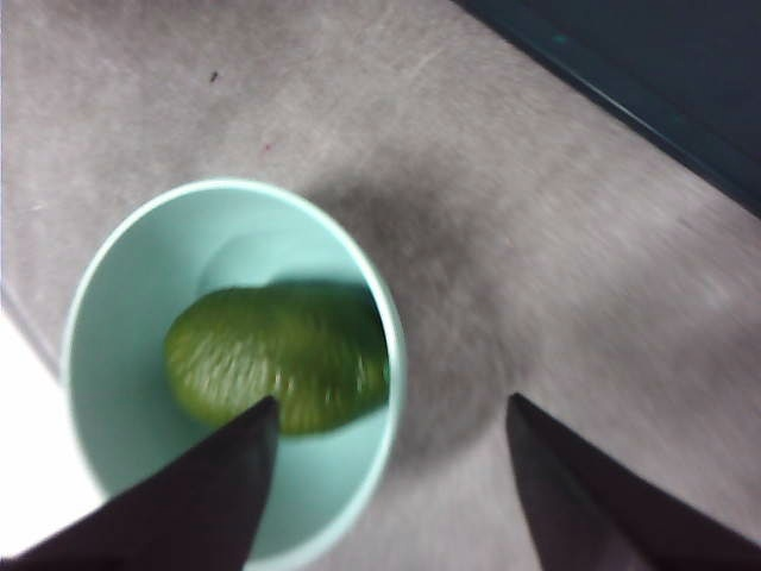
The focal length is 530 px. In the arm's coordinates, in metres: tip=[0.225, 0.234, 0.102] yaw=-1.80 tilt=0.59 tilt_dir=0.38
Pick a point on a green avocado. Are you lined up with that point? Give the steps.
Green avocado: pixel (302, 344)
Spot straight below the gripper: (467, 385)
Gap right in the image: about -0.042 m
Gap up in the image: about 0.015 m
Image right, in the arm's axes = (cos(yaw), sin(yaw)) = (cos(-1.80), sin(-1.80)) = (-0.227, -0.974)
Image up, in the arm's axes = (-sin(yaw), cos(yaw)) = (0.974, -0.227)
Move = gap right * image right + gap up * image up = -0.042 * (-0.227, -0.974) + 0.015 * (0.974, -0.227) = (0.024, 0.038) m
New position = tip + move = (0.225, 0.234) + (0.024, 0.038) = (0.249, 0.272) m
Length of the move = sqrt(0.024^2 + 0.038^2) = 0.045 m
Lined up (within 0.02 m)? 0.045 >= 0.02, so no
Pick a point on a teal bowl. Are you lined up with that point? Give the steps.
Teal bowl: pixel (207, 237)
Spot straight below the gripper: (467, 385)
Gap right in the image: about -0.088 m
Gap up in the image: about 0.053 m
Image right, in the arm's axes = (cos(yaw), sin(yaw)) = (cos(-1.80), sin(-1.80)) = (-0.227, -0.974)
Image up, in the arm's axes = (-sin(yaw), cos(yaw)) = (0.974, -0.227)
Move = gap right * image right + gap up * image up = -0.088 * (-0.227, -0.974) + 0.053 * (0.974, -0.227) = (0.072, 0.074) m
New position = tip + move = (0.225, 0.234) + (0.072, 0.074) = (0.297, 0.308) m
Length of the move = sqrt(0.072^2 + 0.074^2) = 0.103 m
Lined up (within 0.02 m)? 0.103 >= 0.02, so no
